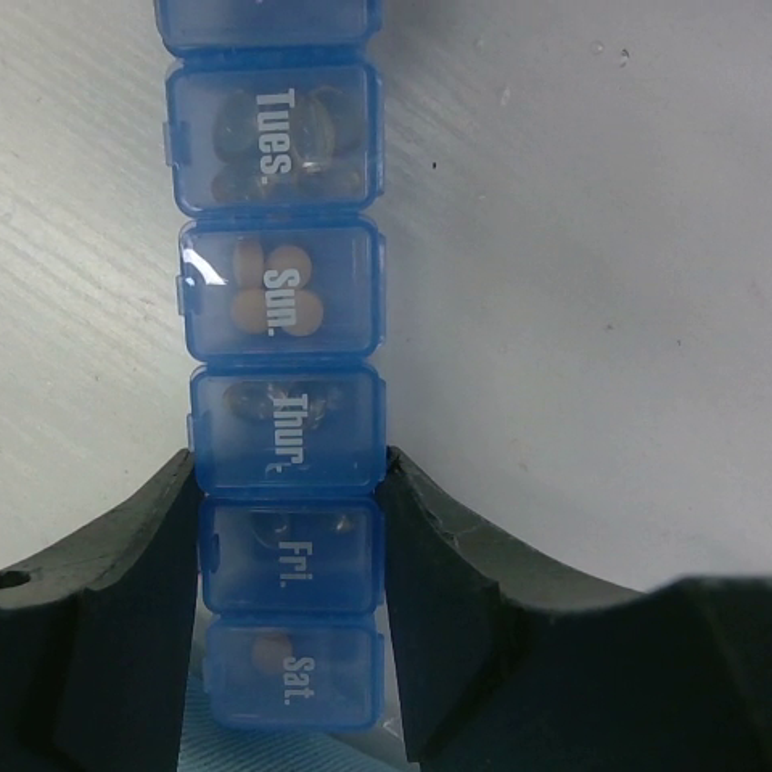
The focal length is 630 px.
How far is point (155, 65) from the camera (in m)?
0.134
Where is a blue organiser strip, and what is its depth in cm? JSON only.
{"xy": [274, 129], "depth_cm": 11.7}
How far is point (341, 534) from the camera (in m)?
0.129
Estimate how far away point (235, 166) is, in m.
0.118
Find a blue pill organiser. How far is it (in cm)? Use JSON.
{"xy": [303, 671], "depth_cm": 13.4}
